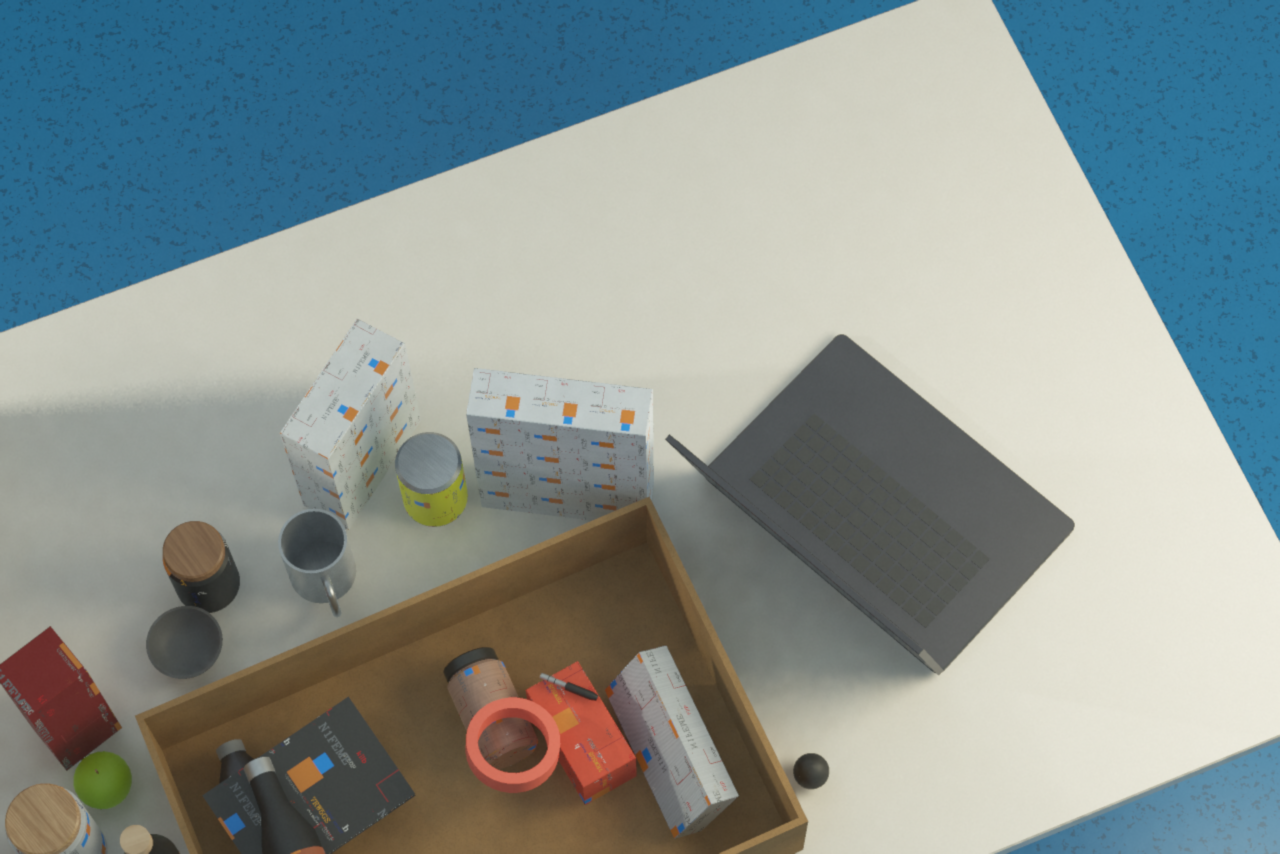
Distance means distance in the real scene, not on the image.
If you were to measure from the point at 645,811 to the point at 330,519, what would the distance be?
0.472 m

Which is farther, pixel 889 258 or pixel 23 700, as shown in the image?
pixel 889 258

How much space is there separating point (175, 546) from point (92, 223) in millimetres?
1088

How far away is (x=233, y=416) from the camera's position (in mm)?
3239

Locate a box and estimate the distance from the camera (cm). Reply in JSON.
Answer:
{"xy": [560, 444], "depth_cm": 298.6}

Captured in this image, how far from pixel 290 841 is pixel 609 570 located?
1.609ft

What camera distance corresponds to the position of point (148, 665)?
122.92 inches

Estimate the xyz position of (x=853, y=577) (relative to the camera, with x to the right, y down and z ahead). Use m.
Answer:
(0.239, 0.169, 3.143)

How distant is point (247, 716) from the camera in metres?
3.095

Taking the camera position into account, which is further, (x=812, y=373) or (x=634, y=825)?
(x=812, y=373)

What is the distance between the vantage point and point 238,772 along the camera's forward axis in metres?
2.991

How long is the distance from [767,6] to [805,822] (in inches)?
63.06

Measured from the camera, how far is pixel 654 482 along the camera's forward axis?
320.2 centimetres

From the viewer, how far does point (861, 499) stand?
3.178 m

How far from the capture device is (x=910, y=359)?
3259mm

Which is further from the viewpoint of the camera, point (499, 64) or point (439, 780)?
point (499, 64)

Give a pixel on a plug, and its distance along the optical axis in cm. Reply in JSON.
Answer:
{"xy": [571, 687], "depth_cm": 301.6}

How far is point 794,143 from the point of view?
11.059 ft

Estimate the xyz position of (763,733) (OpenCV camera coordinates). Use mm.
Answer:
(130, 324, 2961)
